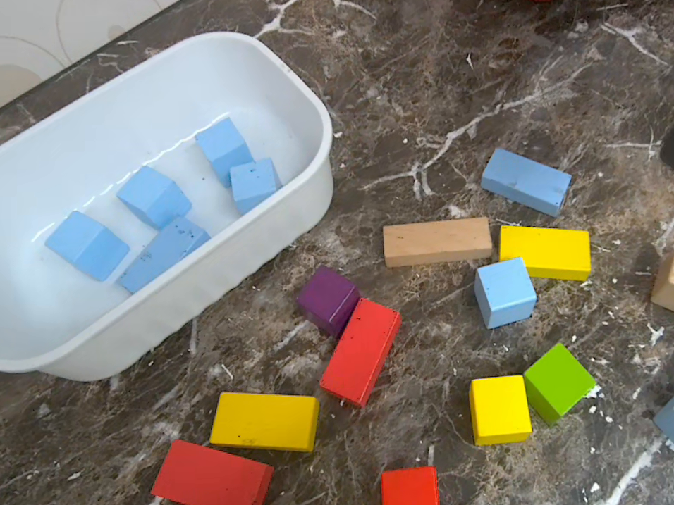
<question>Which is the more distant of point (418, 477) and the tub at (156, 319)? Reply in plain English.</question>
<answer>Of point (418, 477) and the tub at (156, 319), the one with the larger depth is the tub at (156, 319).</answer>
<question>Which of the two, point (532, 41) or point (299, 86), is further from the camera? Reply in plain English.</question>
<answer>Given point (532, 41) and point (299, 86), the farther one from the lens is point (532, 41).</answer>
<question>How far into the scene is point (601, 166), counting from the camera? Use centimetres. Reply in plain English.</question>
<answer>Point (601, 166) lies at roughly 34.1 cm from the camera.</answer>
<question>Distance from the tub at (156, 319) to point (532, 41)? Use centimetres. Reply in plain English.</question>
<answer>distance from point (532, 41) to the tub at (156, 319) is roughly 37.6 cm</answer>
<question>Range to point (570, 301)? Use centimetres. Reply in plain English.</question>
<answer>The estimated depth of point (570, 301) from the camera is 29.8 cm.</answer>
<question>Is point (543, 462) nearer to the camera than point (37, 387), or the other way round? Reply in plain English.</question>
<answer>Point (37, 387) and point (543, 462) differ in depth, and the closer of them is point (543, 462).</answer>
